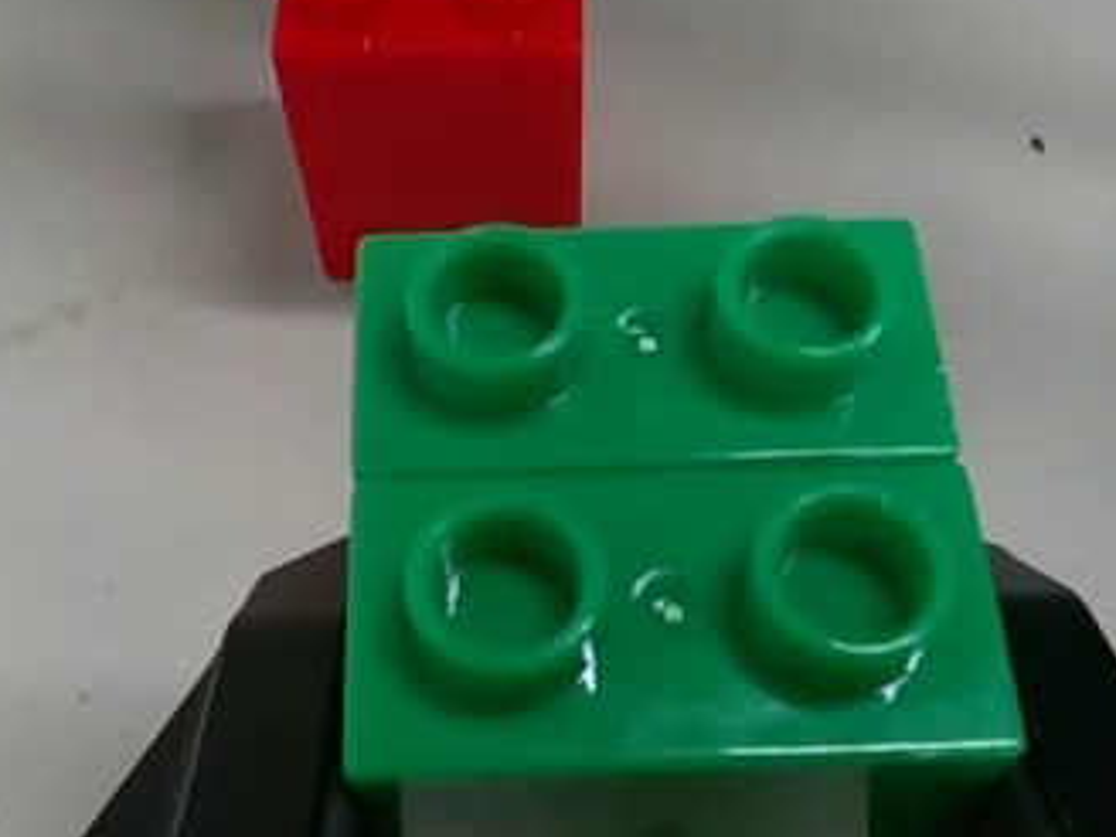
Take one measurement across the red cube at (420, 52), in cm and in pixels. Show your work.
Real span ≈ 3.0 cm
Endpoints: (273, 55), (583, 49)
Span in pixels = √((583 − 273)² + (55 − 49)²) = 310 px
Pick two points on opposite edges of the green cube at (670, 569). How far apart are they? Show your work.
Real span ≈ 3.4 cm
Endpoints: (352, 580), (985, 559)
Span in pixels = √((985 − 352)² + (580 − 559)²) = 633 px
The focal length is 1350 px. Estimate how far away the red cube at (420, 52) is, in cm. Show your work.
Depth = focal length × real span ÷ span in pixels = 1350 × 3.0 ÷ 310 = 13.1 cm
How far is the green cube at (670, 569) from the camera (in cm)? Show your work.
Depth = focal length × real span ÷ span in pixels = 1350 × 3.4 ÷ 633 = 7.3 cm
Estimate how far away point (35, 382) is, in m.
0.151
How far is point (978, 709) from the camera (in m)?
0.067
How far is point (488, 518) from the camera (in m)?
0.070
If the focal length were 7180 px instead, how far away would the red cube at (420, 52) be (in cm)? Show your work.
Depth = focal length × real span ÷ span in pixels = 7180 × 3.0 ÷ 310 = 69.5 cm
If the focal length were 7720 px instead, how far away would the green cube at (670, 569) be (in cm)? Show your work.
Depth = focal length × real span ÷ span in pixels = 7720 × 3.4 ÷ 633 = 41.5 cm
